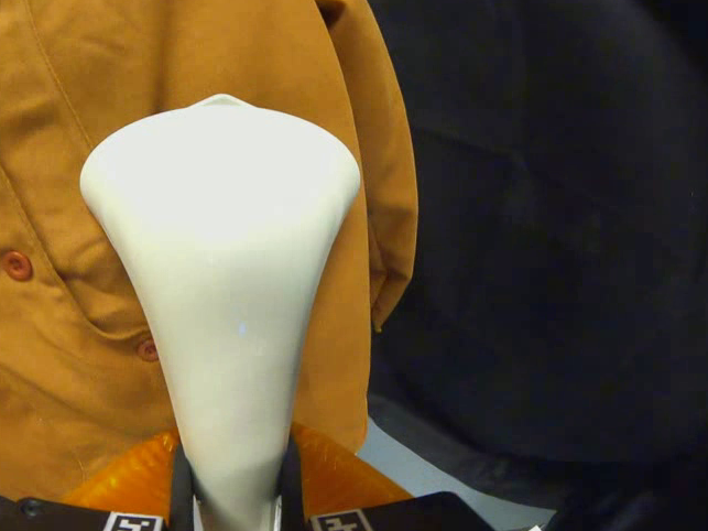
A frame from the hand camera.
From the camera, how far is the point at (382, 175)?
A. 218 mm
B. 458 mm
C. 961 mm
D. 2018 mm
A
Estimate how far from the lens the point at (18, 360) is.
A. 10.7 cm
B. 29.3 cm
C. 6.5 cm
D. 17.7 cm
A
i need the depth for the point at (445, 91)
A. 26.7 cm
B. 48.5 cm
B
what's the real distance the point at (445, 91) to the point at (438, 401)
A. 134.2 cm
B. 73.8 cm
B
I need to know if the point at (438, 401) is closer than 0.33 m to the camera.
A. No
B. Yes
A
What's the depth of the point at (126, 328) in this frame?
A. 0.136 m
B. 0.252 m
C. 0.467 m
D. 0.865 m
A
